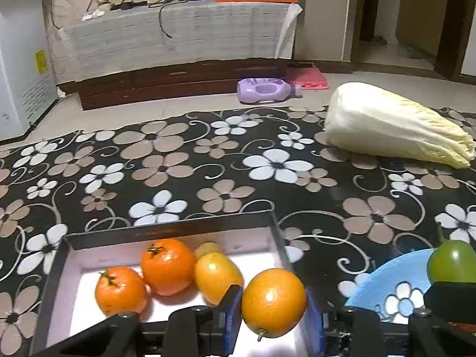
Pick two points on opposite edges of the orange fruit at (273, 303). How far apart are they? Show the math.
Physical size ≈ 3.0 cm
Edges: (255, 276), (291, 330)
Size in the image = √((291 − 255)² + (330 − 276)²) = 65 px
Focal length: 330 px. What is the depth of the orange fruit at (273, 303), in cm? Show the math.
Distance = focal length × physical size / size in the image = 330 × 3.0 / 65 = 15.2 cm
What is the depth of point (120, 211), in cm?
31.3
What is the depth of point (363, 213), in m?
0.323
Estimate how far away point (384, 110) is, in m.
0.352
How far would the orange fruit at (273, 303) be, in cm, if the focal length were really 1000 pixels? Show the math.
Distance = focal length × physical size / size in the image = 1000 × 3.0 / 65 = 46.2 cm
